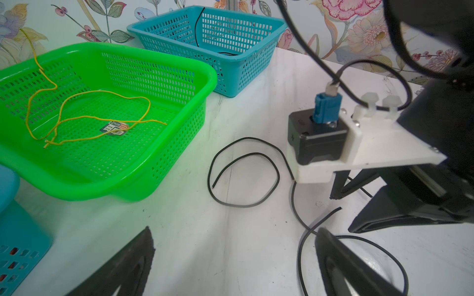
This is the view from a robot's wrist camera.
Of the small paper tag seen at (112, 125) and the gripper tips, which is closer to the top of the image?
The small paper tag seen at (112, 125) is closer to the top edge than the gripper tips.
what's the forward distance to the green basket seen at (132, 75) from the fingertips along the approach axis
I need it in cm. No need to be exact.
The green basket seen at (132, 75) is 33 centimetres ahead.
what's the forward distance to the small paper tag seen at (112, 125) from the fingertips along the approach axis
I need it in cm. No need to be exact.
The small paper tag seen at (112, 125) is 25 centimetres ahead.
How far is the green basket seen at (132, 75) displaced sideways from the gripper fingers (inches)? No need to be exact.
9 inches left, approximately.
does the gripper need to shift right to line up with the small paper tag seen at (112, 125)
No.
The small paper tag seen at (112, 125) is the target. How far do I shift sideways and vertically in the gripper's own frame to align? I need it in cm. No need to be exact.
The alignment correction needed for the small paper tag seen at (112, 125) in the gripper's frame is 24 centimetres left and 3 centimetres down.
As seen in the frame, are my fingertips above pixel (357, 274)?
Yes.
